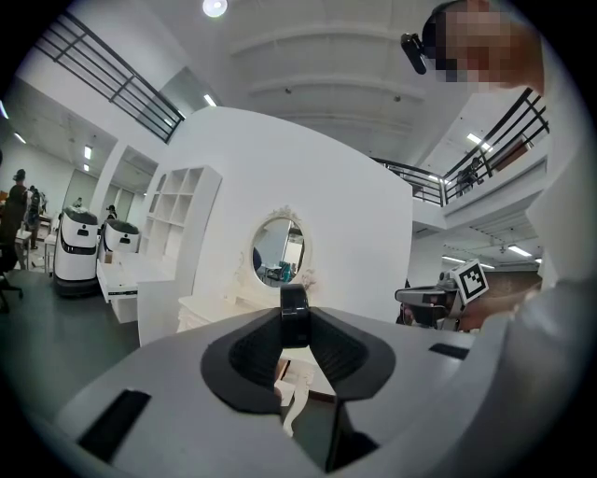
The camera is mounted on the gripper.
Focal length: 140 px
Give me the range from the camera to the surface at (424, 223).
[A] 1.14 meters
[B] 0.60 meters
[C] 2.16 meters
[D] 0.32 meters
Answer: C
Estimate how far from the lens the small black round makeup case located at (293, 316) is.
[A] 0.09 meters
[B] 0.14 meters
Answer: A
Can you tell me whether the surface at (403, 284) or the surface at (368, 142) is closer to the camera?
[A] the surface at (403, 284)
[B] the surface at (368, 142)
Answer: A
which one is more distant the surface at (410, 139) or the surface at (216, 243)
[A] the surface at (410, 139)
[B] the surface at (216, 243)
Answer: A
